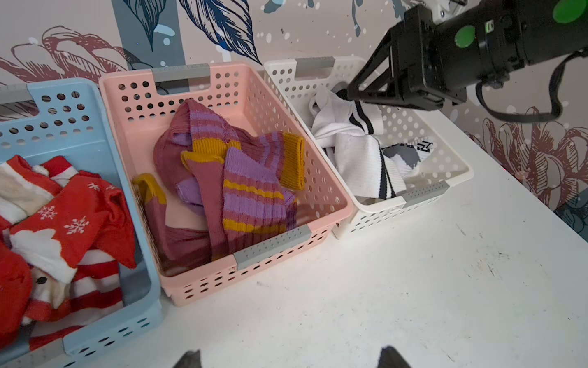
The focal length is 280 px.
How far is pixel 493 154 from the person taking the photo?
65.1cm

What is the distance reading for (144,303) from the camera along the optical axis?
0.196 m

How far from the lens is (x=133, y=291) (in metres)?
0.276

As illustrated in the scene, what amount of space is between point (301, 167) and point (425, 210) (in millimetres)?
220

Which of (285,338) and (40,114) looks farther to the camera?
(40,114)

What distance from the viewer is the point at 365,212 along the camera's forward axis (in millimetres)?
307

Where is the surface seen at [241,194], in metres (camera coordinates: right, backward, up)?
(-0.062, -0.327, -0.013)

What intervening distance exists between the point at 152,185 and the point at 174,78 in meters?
0.189

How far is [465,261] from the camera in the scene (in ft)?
1.304

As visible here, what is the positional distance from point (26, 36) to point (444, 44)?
478 mm

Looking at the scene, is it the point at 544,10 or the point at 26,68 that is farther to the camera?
the point at 26,68

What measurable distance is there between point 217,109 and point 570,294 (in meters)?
0.590

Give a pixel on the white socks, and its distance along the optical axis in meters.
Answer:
[359,153], 0.361 meters

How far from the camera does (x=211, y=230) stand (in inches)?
11.60

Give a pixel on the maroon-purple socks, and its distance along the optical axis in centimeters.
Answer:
(244,187), 33.6 centimeters

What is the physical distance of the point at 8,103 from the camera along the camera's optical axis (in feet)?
1.007

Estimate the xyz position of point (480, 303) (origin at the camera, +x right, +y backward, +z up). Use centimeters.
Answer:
(24.1, -35.8, -14.6)

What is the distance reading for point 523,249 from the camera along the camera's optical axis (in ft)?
1.433

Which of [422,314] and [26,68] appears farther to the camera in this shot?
[26,68]
